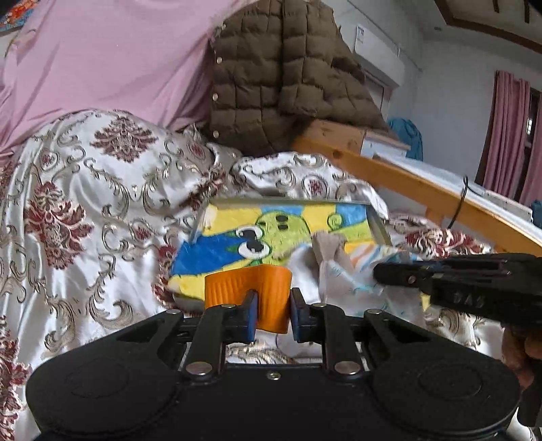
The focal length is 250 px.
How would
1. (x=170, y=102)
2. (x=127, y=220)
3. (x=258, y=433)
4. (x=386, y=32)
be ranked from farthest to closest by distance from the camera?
(x=386, y=32), (x=170, y=102), (x=127, y=220), (x=258, y=433)

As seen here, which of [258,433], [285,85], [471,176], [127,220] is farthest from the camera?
[471,176]

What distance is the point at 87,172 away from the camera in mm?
404

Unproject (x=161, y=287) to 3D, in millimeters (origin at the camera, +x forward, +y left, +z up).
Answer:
(363, 176, -82)

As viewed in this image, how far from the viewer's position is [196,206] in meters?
0.584

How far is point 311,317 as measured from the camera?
103 mm

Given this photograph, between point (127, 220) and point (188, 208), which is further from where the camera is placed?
point (188, 208)

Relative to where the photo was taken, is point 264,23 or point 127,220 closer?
point 127,220

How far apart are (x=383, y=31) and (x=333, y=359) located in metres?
2.456

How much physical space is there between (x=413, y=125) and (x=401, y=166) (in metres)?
2.224

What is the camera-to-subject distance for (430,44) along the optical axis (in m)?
1.941

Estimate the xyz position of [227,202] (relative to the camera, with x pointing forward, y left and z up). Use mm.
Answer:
(531, 101, 68)

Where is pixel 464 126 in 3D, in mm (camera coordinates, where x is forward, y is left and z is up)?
(2007, -2075, 1177)

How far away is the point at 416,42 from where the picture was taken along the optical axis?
6.101ft

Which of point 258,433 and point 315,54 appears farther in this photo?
point 315,54

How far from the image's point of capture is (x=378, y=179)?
59.5 cm

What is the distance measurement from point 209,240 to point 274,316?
1.176ft

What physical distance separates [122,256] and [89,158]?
0.251 m

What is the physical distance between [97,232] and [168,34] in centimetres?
85.6

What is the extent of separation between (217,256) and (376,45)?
1.816m

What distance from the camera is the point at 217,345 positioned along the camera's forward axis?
71 mm

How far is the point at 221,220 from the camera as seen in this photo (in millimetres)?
508

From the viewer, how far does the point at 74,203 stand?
369 millimetres
